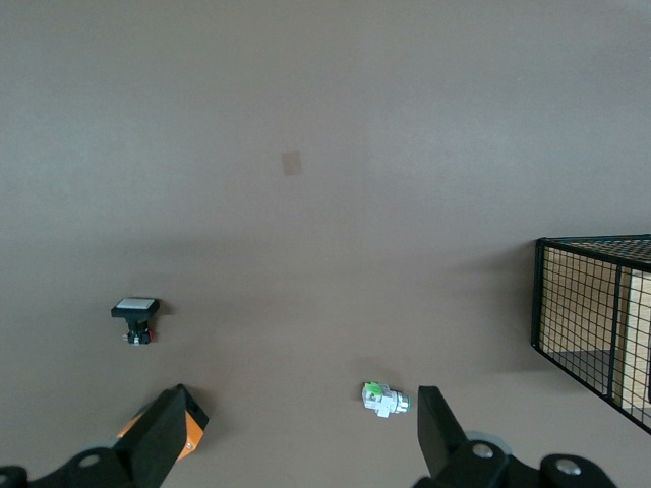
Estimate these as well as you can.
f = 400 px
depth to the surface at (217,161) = 51.1cm
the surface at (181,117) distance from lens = 50.2cm
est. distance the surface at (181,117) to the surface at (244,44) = 12.2cm
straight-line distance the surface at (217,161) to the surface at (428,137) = 27.7cm
